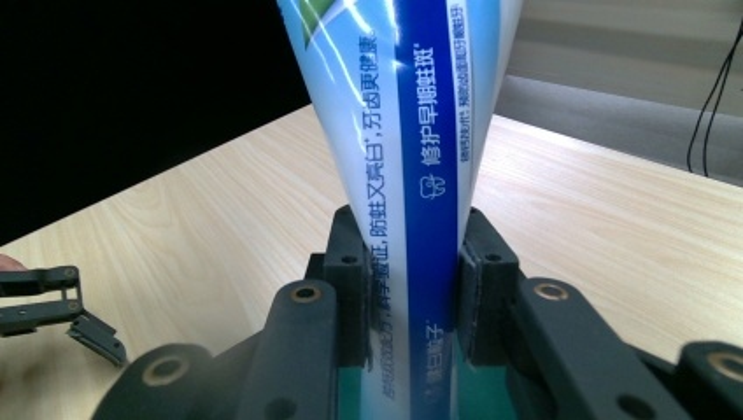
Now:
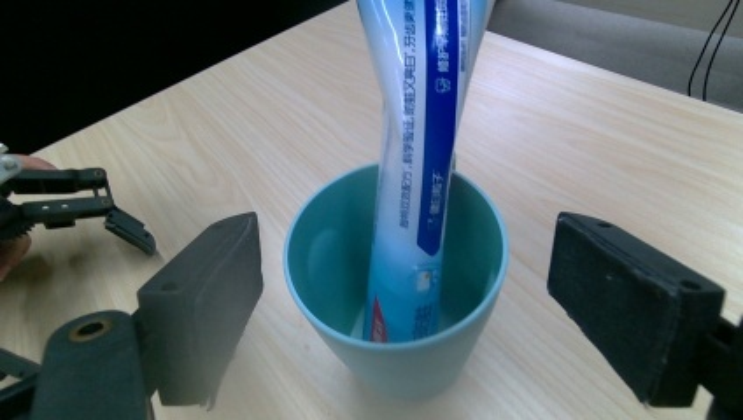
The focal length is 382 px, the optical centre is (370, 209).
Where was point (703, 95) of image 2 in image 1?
[704, 168]
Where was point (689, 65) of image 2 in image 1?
[684, 140]
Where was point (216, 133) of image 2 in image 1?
[210, 220]
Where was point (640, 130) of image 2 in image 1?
[671, 217]
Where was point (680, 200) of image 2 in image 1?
[740, 301]
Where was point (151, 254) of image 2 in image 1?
[120, 366]
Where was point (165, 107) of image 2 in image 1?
[160, 191]
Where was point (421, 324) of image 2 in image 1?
out of view
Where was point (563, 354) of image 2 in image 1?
out of view
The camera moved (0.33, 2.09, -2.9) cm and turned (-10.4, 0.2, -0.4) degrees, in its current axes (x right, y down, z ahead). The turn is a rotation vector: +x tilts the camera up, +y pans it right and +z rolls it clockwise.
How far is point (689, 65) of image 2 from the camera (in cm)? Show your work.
Same point in image 1: (684, 140)
Lens distortion: small
Corrected for the turn = (684, 140) rotated by (10.4, -0.2, 0.4) degrees = (698, 68)
Parallax in x = 698 - 689 = 9 px, too small to triangulate
Depth: about 116.4 cm
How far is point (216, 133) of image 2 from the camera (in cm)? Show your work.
Same point in image 1: (210, 220)
Lens distortion: small
Corrected for the turn = (210, 220) rotated by (10.4, -0.2, 0.4) degrees = (207, 149)
Parallax in y = 149 - 133 = 16 px
Pixels from centre = 149 - 209 = -60 px
Depth = (focal length * move down - pixels from centre * move ahead) / parallax = (382 * 2.09 - (-60) * (-2.9)) / 16 = (798.38 - 174) / 16 = 624.38 / 16 = 39.0 cm
